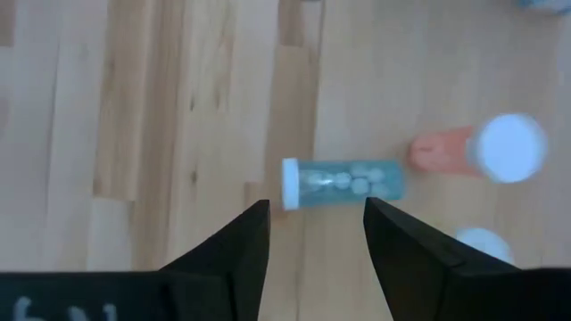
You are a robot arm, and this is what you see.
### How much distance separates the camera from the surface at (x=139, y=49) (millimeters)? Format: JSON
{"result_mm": 300}

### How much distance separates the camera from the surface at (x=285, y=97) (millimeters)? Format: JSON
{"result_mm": 313}

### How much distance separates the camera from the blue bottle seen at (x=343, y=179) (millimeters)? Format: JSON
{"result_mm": 156}

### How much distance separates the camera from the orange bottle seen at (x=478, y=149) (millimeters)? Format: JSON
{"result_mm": 112}

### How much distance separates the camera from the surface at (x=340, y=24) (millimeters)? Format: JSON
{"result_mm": 168}

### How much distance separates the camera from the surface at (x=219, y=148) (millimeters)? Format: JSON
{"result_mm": 308}

